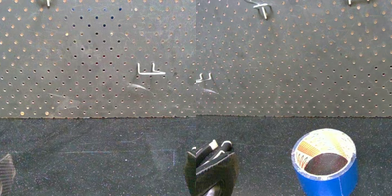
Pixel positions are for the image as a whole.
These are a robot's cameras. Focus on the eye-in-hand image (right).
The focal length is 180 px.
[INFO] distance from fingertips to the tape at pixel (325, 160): 8.0 in
